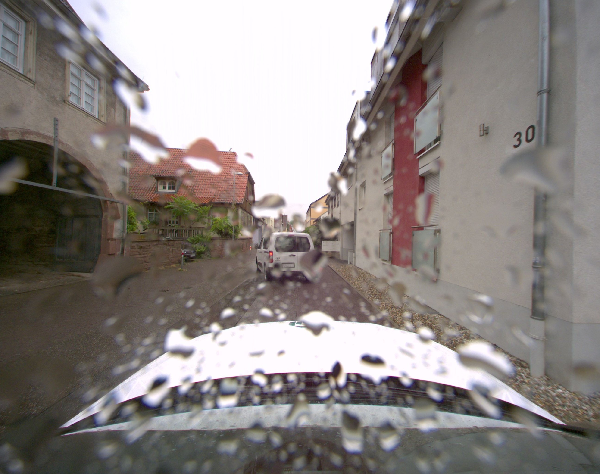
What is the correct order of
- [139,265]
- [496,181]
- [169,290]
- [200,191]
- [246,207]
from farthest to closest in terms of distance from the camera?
[246,207]
[200,191]
[139,265]
[169,290]
[496,181]

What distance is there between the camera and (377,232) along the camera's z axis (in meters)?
8.86

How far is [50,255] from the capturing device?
308 inches

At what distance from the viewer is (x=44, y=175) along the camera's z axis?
782cm

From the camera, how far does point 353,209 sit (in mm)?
13528

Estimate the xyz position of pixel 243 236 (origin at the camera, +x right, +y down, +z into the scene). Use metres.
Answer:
(-5.71, 0.09, 21.17)

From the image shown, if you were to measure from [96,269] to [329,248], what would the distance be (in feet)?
47.3

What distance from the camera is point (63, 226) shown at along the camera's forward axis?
7672 mm

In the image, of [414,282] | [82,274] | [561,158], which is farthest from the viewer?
[82,274]

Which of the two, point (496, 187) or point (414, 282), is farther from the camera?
point (414, 282)

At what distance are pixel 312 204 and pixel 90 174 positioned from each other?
155 ft

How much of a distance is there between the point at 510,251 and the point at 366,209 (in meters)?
7.70

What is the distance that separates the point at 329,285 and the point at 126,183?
8381mm

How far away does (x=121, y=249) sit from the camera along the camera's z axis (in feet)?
26.9

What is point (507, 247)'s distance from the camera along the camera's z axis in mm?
3096

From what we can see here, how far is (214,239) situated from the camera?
1498 cm

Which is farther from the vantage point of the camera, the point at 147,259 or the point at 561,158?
the point at 147,259

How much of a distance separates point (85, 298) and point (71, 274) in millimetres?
3633

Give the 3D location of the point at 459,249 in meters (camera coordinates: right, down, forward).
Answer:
(2.81, 0.24, 4.06)

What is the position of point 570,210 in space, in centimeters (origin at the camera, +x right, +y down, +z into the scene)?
(288, -27, 243)

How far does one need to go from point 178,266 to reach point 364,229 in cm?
898

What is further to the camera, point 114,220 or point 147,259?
point 147,259

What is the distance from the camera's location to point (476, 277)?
364cm
